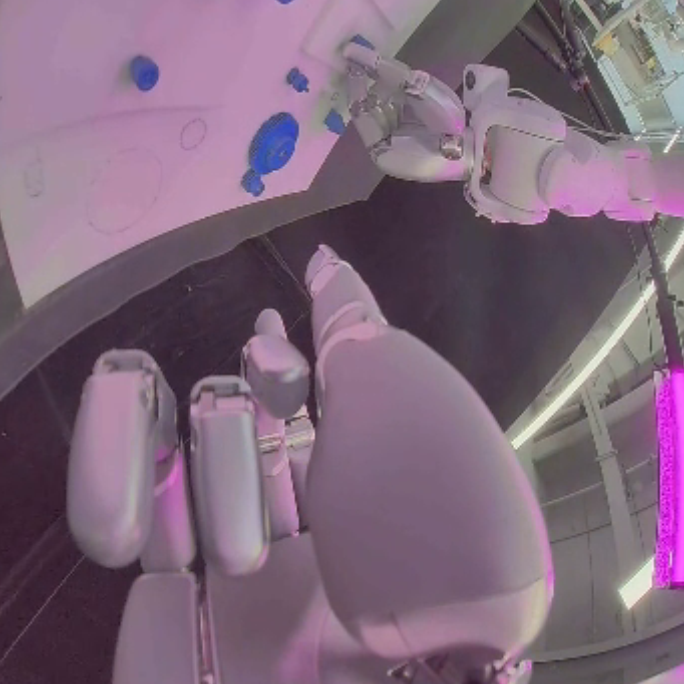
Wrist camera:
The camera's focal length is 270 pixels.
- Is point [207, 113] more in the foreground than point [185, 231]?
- Yes
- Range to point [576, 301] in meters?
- ~0.963 m
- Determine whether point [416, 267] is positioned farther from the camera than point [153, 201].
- Yes
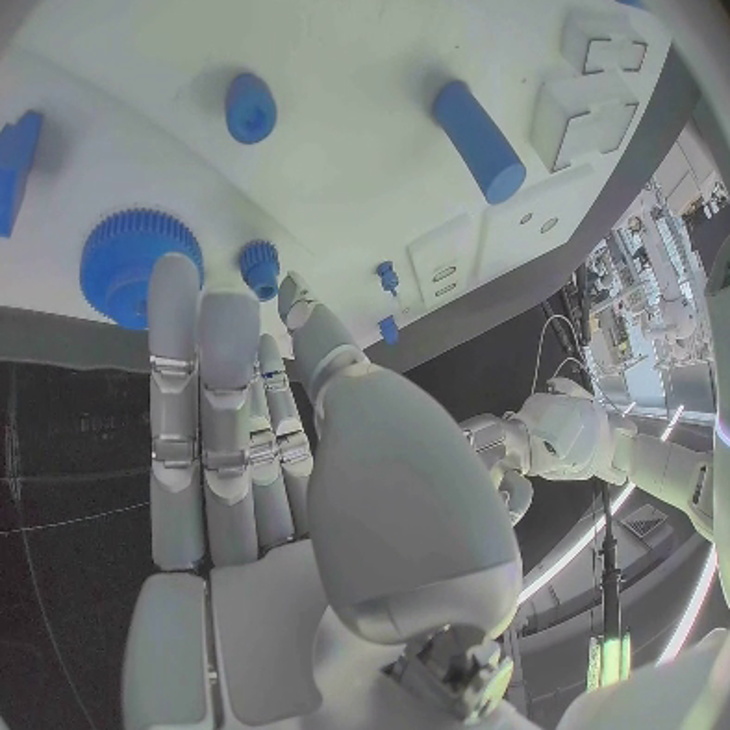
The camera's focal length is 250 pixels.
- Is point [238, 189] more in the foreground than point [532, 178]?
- Yes
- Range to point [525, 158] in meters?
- ~0.127 m
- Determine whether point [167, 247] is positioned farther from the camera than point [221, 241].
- No
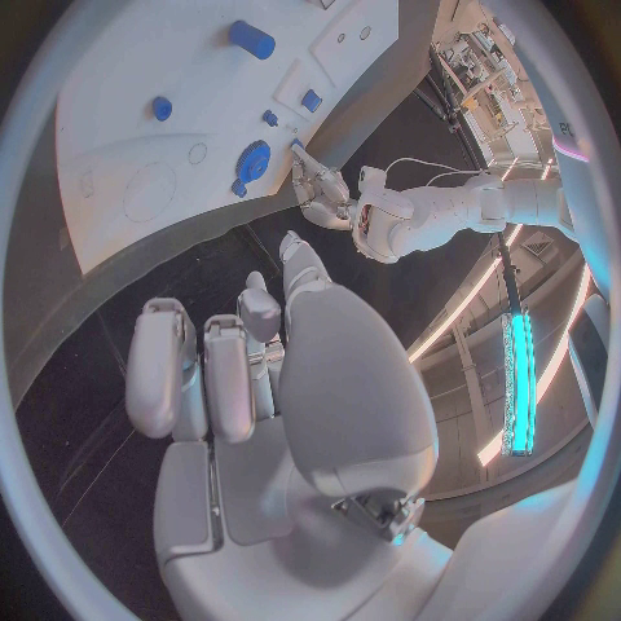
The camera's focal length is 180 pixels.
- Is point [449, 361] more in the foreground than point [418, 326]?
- No
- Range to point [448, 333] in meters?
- ~2.329 m
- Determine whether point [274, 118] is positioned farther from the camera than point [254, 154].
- No
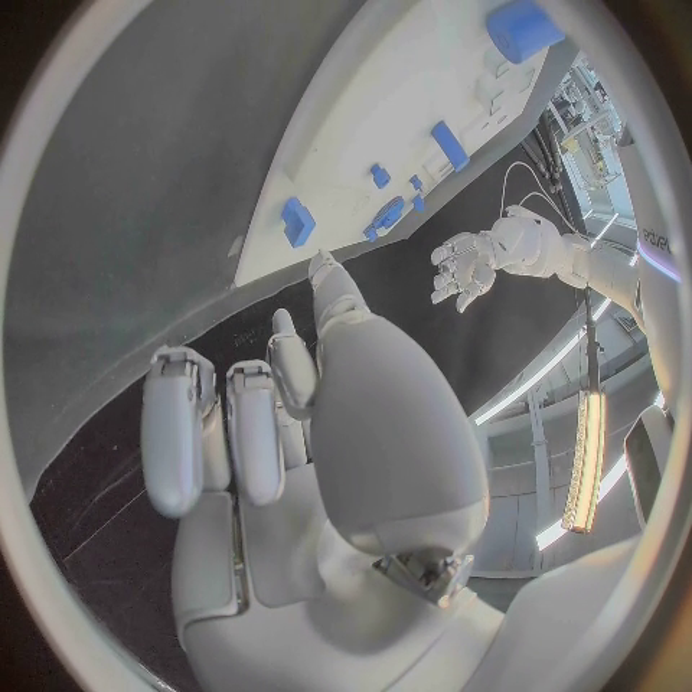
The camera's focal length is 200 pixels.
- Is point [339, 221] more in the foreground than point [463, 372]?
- Yes
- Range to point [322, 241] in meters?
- ~0.246 m
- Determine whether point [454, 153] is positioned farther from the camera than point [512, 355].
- No
